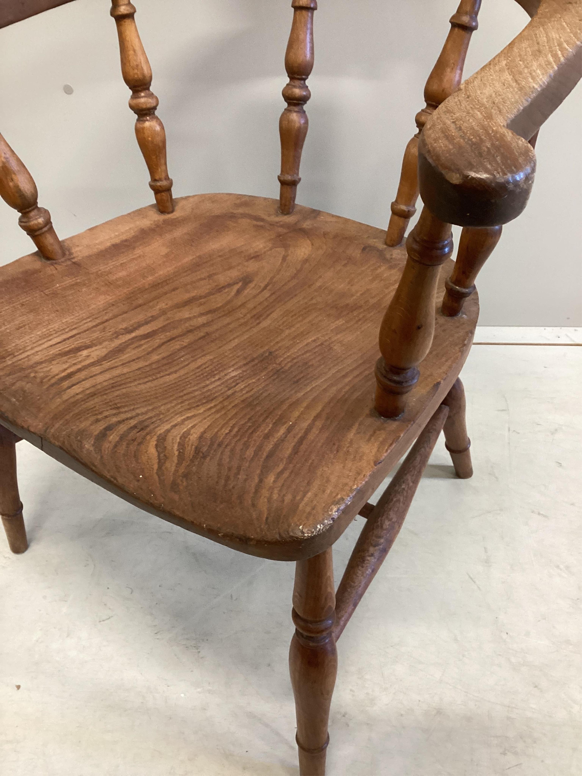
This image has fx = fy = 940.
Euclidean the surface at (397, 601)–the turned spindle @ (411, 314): 683 millimeters.
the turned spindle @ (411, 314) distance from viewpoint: 827 millimeters.
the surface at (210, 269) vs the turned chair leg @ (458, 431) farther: The turned chair leg @ (458, 431).
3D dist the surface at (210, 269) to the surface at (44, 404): 327 millimeters.
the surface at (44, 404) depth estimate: 987 millimeters.
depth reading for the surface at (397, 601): 1391 millimeters.
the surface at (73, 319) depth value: 1113 millimeters.
